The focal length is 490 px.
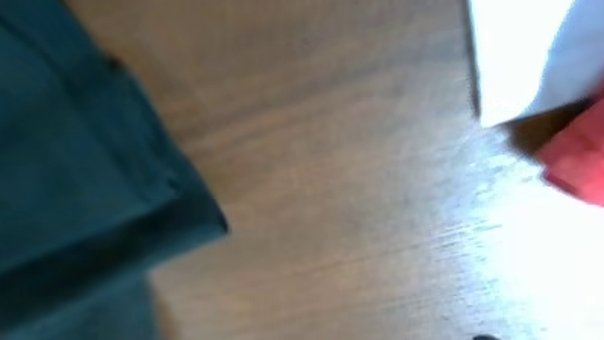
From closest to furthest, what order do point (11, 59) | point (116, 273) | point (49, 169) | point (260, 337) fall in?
1. point (11, 59)
2. point (49, 169)
3. point (116, 273)
4. point (260, 337)

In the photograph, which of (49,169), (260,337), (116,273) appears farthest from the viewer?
(260,337)

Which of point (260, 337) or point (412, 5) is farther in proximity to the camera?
point (260, 337)

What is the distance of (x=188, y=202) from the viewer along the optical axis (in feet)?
0.706

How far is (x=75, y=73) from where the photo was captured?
7.49 inches

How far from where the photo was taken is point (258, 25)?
18.8 cm

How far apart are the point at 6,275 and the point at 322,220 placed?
161 millimetres

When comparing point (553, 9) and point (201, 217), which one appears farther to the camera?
point (201, 217)

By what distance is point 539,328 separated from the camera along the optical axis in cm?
25.4

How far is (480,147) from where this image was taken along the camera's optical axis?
0.213 meters

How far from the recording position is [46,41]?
0.184m

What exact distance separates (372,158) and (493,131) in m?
0.048

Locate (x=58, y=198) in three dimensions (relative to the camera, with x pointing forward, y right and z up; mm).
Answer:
(212, -112, -13)

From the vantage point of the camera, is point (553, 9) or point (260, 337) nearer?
point (553, 9)

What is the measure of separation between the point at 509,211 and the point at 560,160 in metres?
0.037

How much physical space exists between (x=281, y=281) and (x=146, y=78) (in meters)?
0.115

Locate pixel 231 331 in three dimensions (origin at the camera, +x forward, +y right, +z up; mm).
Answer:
(253, -37, -84)

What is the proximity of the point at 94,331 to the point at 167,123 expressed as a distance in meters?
0.127

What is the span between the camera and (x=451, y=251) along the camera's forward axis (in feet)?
0.768

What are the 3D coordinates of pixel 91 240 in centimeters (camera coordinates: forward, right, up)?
(22.2, -10.0, -3.4)

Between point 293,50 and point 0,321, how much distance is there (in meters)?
0.207

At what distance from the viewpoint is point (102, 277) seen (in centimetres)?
22.9

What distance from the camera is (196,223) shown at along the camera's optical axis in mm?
219
